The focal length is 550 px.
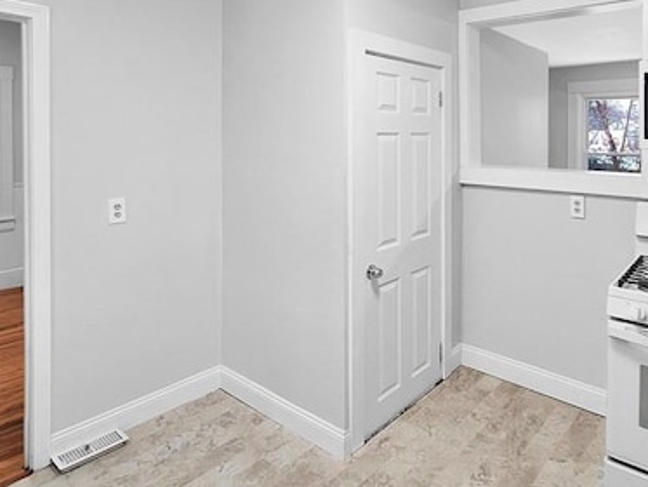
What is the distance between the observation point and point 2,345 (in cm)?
437

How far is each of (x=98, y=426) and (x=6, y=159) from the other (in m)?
3.85

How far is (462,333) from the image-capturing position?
344cm

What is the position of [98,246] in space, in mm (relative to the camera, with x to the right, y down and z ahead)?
(-1043, 7, 2838)

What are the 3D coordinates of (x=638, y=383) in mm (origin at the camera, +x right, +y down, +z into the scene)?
(1169, 524, 1902)

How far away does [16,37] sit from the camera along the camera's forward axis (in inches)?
220

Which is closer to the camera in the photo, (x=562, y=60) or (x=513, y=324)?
(x=513, y=324)

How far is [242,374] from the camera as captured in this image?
3252 millimetres

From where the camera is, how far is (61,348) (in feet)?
9.08

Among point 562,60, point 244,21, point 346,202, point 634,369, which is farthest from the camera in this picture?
point 562,60

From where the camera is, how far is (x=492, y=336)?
10.8 feet

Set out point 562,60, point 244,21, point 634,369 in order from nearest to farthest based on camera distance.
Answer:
point 634,369 → point 244,21 → point 562,60

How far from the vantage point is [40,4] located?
2548mm

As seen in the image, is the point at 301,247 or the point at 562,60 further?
the point at 562,60

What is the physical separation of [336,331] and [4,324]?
131 inches

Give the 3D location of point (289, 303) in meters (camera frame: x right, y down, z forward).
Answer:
(-0.16, 0.30, 2.90)

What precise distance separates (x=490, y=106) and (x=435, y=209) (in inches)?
46.5

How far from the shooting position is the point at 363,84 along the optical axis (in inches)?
100

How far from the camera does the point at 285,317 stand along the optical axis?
2.93 m

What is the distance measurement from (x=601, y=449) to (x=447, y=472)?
761mm

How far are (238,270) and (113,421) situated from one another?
0.95 m

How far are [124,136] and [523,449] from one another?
2450 mm

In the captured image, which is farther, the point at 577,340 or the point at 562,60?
the point at 562,60
